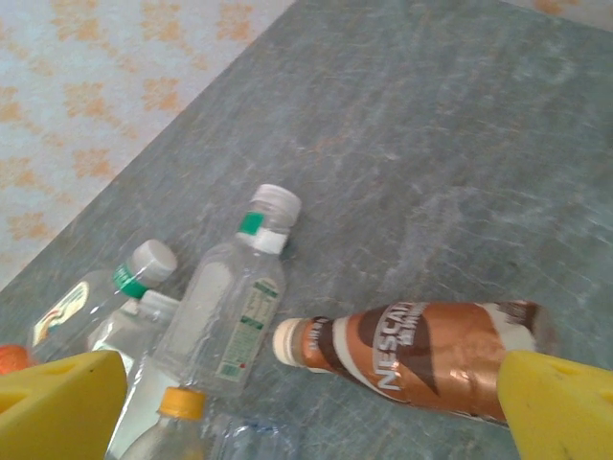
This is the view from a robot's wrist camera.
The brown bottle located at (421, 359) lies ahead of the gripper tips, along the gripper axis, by six centimetres.
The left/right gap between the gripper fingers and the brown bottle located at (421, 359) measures five centimetres to the right.
